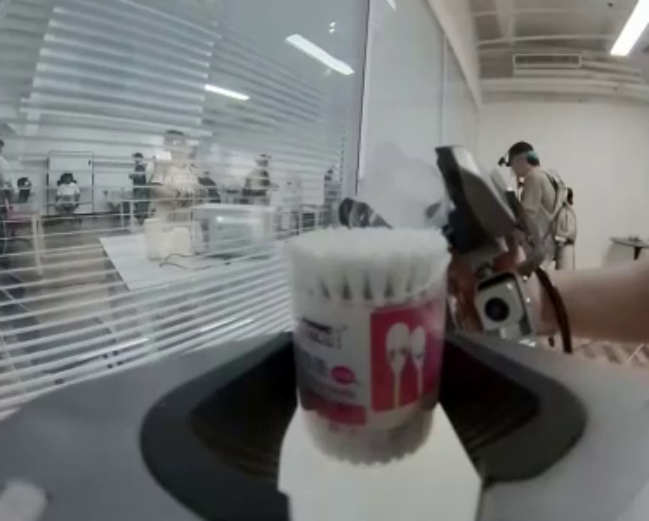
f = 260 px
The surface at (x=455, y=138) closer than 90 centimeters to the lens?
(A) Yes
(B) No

B

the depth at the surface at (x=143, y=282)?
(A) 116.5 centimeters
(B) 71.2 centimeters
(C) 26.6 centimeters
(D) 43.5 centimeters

D

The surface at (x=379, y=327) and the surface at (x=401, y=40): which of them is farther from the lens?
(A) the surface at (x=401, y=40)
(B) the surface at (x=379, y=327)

A

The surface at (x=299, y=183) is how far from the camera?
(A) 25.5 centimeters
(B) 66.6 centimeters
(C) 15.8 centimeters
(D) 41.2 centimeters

B

